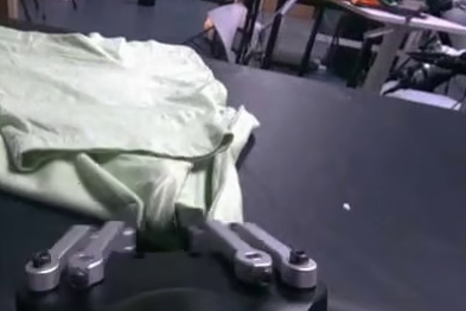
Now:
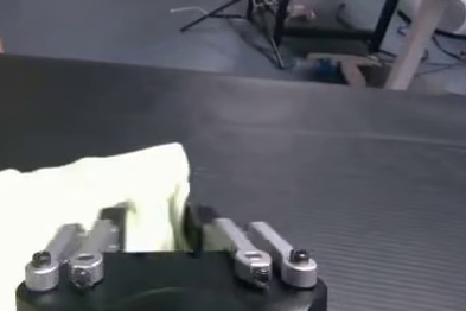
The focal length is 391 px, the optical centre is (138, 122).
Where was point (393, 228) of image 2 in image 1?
[266, 107]
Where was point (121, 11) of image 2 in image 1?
hidden
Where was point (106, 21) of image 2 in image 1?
hidden
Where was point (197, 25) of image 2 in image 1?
hidden
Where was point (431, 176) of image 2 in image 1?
[292, 99]
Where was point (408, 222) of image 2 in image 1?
[274, 107]
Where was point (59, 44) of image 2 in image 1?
hidden
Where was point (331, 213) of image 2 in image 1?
[239, 99]
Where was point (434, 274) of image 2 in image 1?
[278, 119]
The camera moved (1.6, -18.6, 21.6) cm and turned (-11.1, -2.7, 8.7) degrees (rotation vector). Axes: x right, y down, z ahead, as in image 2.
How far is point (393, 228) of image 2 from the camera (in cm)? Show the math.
Same point in image 1: (266, 107)
Lens distortion: small
Corrected for the turn = (266, 107) rotated by (11.1, 2.7, -8.7) degrees = (281, 7)
Shift in y = 7 - 228 = -221 px
Pixels from centre = 7 - 122 = -115 px
Depth = (focal length * move down - pixels from centre * move ahead) / shift = (391 * (-18.6) - (-115) * 21.6) / (-221) = (-7272.6 - (-2484)) / (-221) = -4788.6 / (-221) = 21.7 cm
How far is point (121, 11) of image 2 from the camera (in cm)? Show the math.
Same point in image 1: hidden, so can't triangulate
Estimated depth: about 247.2 cm
